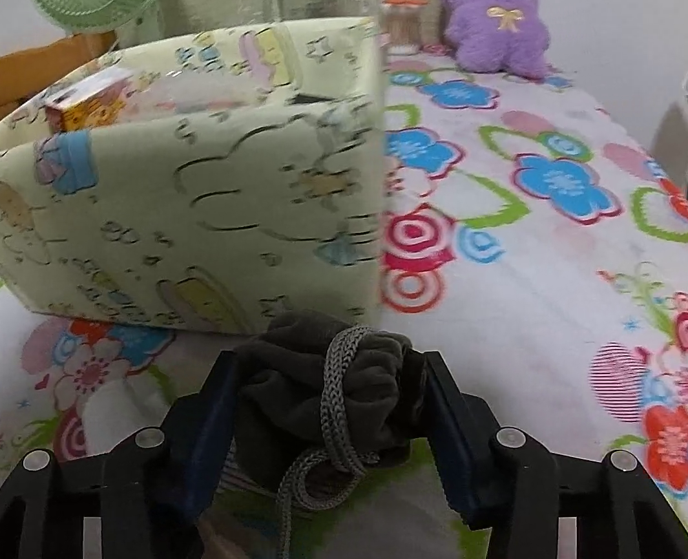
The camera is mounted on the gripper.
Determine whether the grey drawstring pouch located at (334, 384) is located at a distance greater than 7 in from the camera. nope
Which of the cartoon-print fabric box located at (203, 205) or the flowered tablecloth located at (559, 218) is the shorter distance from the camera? the cartoon-print fabric box
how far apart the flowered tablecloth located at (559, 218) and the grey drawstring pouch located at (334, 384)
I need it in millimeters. 182 mm
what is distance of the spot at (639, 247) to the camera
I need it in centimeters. 18.7 cm
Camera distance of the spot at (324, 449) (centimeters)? 9.8 cm
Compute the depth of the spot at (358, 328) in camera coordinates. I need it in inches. 4.3 in
